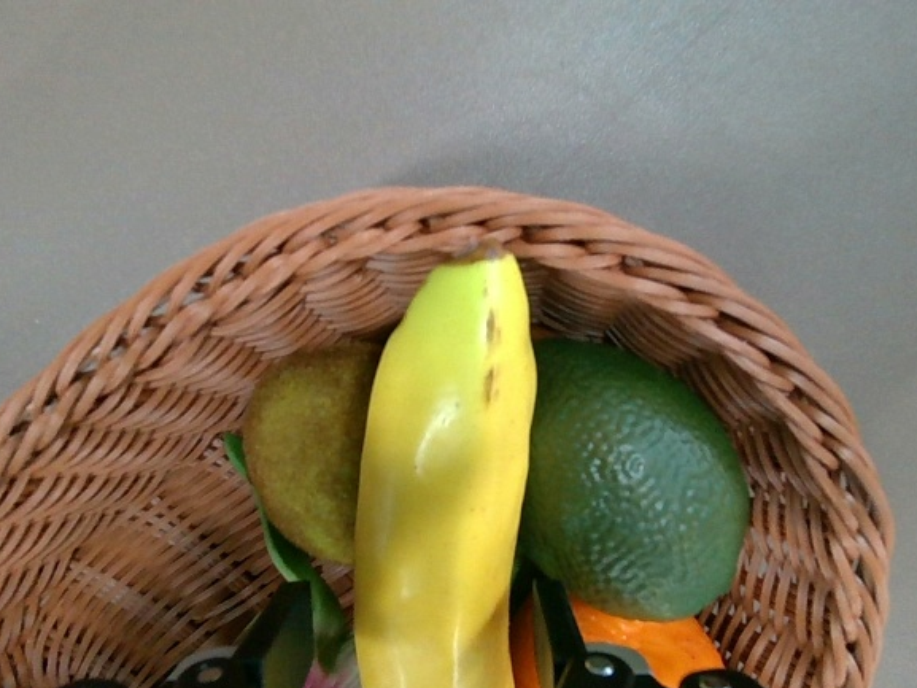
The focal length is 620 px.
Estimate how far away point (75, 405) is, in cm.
15.4
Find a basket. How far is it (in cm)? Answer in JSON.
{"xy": [91, 463], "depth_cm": 17.7}
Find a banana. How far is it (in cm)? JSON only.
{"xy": [441, 463], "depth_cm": 12.8}
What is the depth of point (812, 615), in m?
0.17
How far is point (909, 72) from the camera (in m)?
0.20
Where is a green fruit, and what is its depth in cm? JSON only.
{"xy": [634, 475], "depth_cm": 14.8}
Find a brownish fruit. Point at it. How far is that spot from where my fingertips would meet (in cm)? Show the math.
Where the fingertips would meet: at (421, 607), depth ~ 16.4 cm
Brownish fruit: at (304, 447), depth ~ 16.2 cm
Ahead = object depth - fingertip depth = 16.2 - 16.4 = -0.2 cm
Right of the fingertips ~ -3.1 cm
Down from the fingertips ~ -4.3 cm
Straight-line distance = sqrt(ahead**2 + right**2 + down**2) = sqrt((-0.2)**2 + (-3.1)**2 + (-4.3)**2) = 5.3 cm
